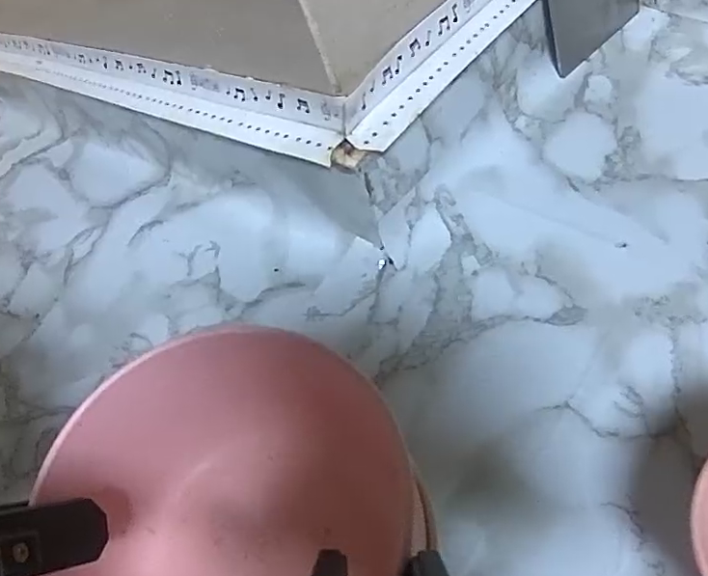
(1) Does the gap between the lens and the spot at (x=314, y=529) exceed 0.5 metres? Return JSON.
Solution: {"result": false}
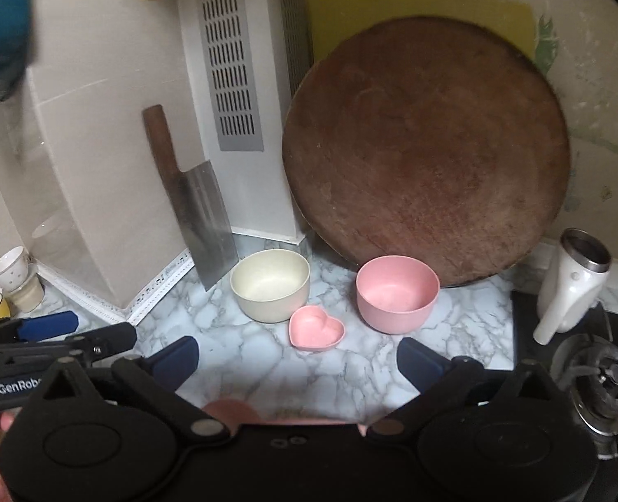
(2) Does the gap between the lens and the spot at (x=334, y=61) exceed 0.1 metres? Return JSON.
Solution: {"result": true}
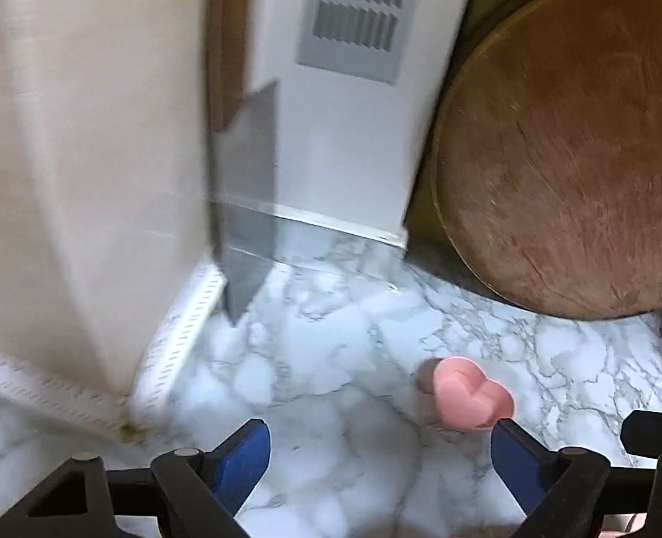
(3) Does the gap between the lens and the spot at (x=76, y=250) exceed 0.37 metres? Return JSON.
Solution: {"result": false}
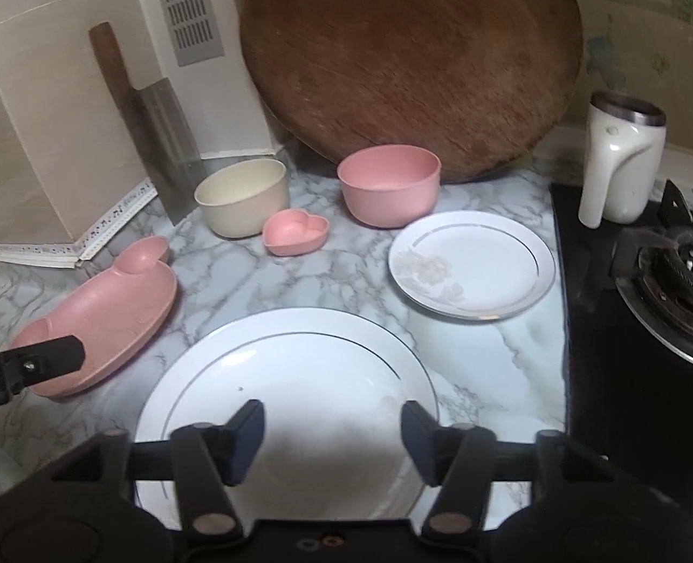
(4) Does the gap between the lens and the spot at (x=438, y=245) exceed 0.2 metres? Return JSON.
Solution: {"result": true}
